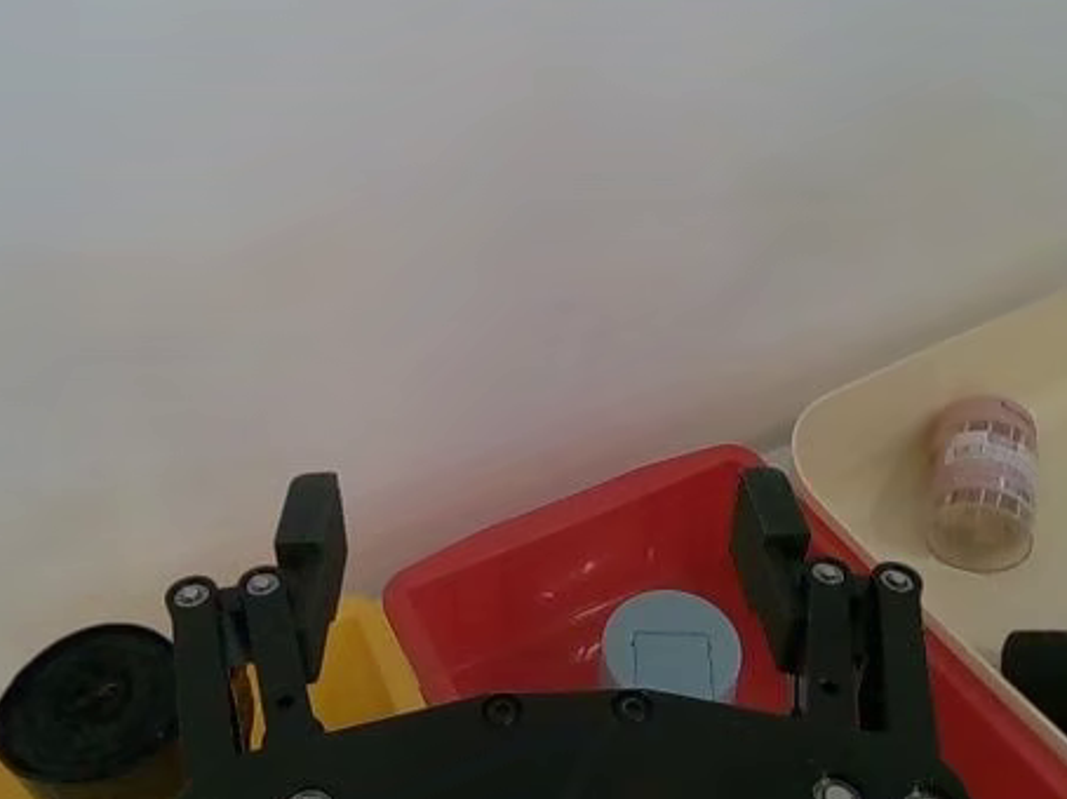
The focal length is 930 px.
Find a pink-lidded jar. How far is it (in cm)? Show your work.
Location: (983, 442)
Opposite edges: (981, 572), (986, 396)
Size in pixels = √((986 - 981)² + (572 - 396)²) = 176 px
Real size ≈ 9.6 cm
Depth = focal length · real size / size in pixels = 930 · 9.6 / 176 = 50.7 cm
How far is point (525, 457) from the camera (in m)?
0.44
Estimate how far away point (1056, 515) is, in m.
0.49
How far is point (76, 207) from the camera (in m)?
0.28
